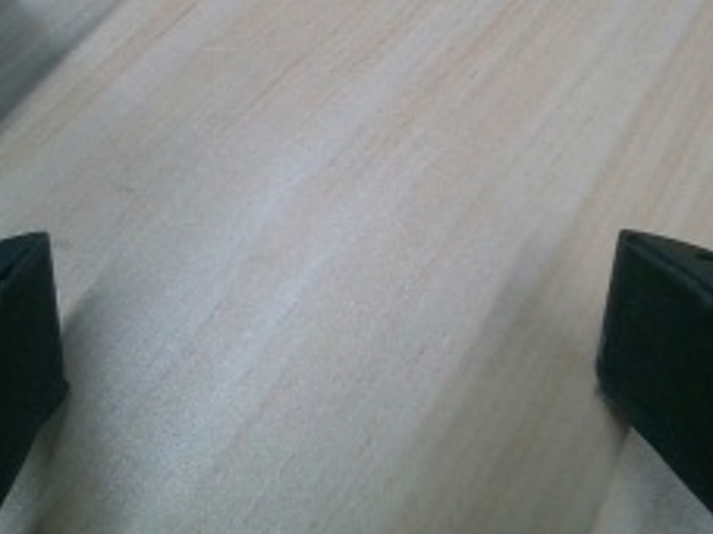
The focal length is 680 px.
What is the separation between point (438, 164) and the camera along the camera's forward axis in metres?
0.123

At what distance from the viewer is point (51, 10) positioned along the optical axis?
5.02 inches

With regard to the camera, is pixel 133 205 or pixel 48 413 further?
pixel 133 205

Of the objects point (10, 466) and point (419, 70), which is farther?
point (419, 70)

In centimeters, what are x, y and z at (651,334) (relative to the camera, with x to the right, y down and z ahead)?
(3.5, 0.8, 8.7)

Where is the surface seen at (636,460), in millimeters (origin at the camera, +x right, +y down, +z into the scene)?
(39, 27, 105)

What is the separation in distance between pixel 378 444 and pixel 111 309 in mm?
45

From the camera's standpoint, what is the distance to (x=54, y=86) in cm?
12.0

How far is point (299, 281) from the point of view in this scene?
4.33 inches

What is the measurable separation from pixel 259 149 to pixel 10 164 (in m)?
0.044

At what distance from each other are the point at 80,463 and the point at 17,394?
24 mm

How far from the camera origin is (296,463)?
9.8 cm

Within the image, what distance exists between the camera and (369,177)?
12.0 cm

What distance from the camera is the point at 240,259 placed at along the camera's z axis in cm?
11.0

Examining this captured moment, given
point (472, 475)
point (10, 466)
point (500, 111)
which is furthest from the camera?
point (500, 111)

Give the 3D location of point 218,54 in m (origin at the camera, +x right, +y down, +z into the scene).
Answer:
(-0.027, -0.041, 0.128)

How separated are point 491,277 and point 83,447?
0.223 ft

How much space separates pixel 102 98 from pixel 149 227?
29 millimetres

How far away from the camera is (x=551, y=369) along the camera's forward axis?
0.359 ft

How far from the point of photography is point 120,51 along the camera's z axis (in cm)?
12.5

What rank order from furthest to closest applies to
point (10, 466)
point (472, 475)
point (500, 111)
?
point (500, 111)
point (472, 475)
point (10, 466)

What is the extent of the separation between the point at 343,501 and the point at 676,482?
48 mm

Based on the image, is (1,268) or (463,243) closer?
(1,268)
